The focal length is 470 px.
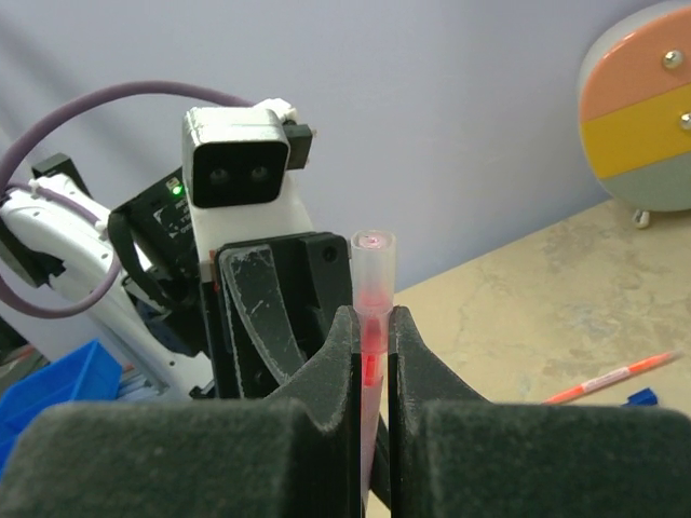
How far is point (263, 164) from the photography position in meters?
0.211

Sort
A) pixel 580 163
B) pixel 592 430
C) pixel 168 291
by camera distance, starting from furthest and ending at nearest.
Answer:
pixel 580 163
pixel 168 291
pixel 592 430

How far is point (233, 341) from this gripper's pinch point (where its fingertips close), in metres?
0.086

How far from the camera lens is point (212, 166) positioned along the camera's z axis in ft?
0.664

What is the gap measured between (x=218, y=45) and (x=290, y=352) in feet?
2.009

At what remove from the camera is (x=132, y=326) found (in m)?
0.502

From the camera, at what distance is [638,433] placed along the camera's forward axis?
3.1 cm

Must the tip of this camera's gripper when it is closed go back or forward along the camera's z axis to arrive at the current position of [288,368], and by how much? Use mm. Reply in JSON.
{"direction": "forward", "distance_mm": 43}

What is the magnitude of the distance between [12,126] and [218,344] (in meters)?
0.731

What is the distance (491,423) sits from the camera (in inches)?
1.28

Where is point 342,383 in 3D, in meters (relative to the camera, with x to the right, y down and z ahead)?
(0.000, 0.023, 0.084)

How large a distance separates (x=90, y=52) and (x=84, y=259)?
0.441m

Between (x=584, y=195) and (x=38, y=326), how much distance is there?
1087 millimetres

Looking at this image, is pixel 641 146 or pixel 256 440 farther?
pixel 641 146

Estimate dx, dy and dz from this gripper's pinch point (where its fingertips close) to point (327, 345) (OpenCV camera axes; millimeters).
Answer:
(-14, 2, -42)

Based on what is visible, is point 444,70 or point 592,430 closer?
point 592,430

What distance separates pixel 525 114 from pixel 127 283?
23.92 inches

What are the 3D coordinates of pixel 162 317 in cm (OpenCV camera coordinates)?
(-12.4, 4.0, 32.7)

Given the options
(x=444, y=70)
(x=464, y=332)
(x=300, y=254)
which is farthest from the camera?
(x=444, y=70)

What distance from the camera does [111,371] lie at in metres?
0.950

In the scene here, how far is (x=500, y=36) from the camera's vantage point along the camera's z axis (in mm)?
659

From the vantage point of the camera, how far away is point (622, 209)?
667 mm

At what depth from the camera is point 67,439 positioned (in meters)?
0.034

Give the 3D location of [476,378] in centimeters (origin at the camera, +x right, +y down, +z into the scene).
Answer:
(15.6, 14.2, 54.3)

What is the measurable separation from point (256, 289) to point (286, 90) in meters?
0.561

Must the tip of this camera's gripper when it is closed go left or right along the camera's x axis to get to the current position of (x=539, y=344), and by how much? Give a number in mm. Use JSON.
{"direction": "right", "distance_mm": 220}

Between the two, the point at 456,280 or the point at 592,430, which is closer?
the point at 592,430
